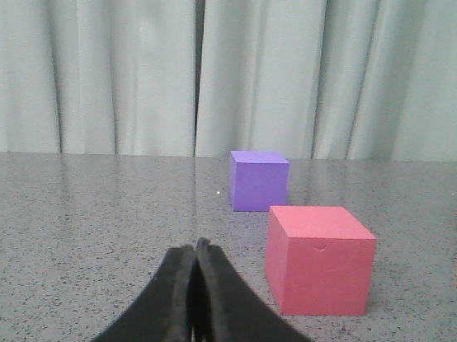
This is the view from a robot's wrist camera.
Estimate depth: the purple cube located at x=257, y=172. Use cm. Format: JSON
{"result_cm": 46.3}
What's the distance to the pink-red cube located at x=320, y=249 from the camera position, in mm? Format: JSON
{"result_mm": 274}
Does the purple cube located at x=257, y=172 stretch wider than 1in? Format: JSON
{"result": true}
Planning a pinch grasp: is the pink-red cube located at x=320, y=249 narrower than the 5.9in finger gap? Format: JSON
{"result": true}
